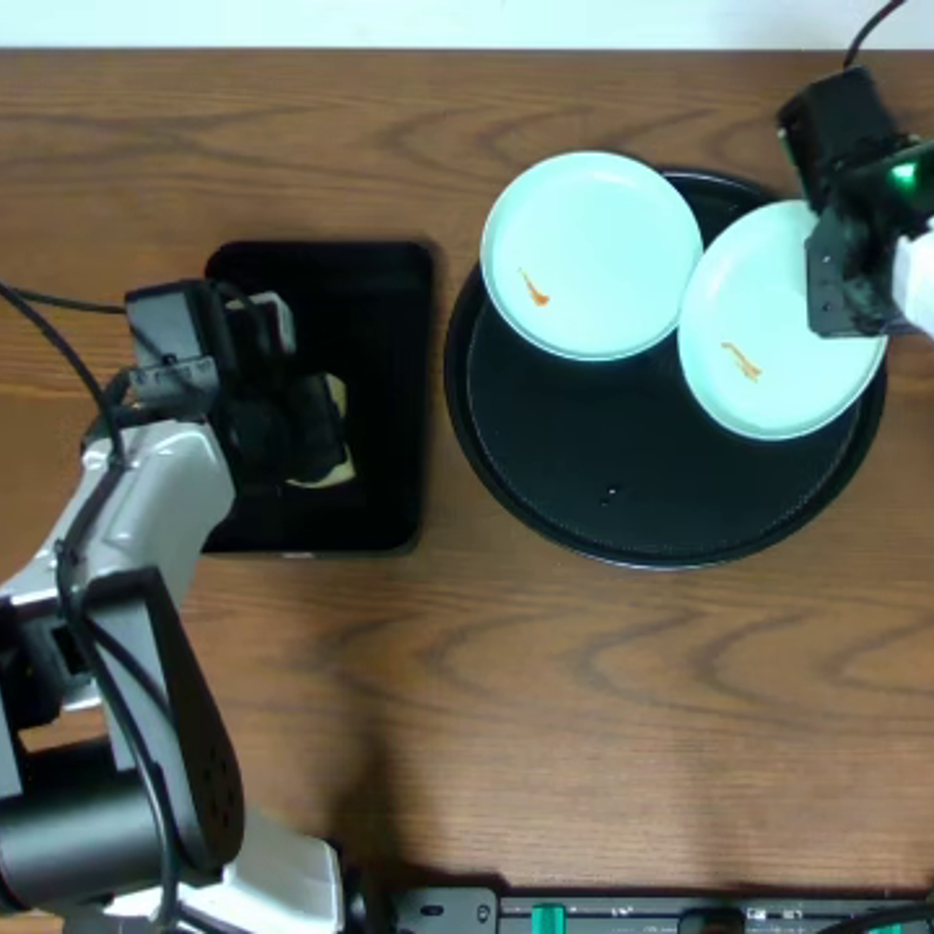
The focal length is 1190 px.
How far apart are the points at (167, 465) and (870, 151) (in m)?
0.41
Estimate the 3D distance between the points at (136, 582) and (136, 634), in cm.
2.2
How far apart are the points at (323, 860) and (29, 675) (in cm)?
25.3
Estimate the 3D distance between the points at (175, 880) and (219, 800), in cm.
3.4
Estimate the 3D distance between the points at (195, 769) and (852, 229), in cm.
39.8
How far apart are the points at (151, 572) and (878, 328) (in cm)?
49.0
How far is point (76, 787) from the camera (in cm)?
45.6
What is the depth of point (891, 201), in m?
0.59
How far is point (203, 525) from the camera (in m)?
0.61
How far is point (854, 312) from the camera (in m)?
0.78
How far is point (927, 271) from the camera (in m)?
0.58
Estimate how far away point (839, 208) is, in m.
0.61
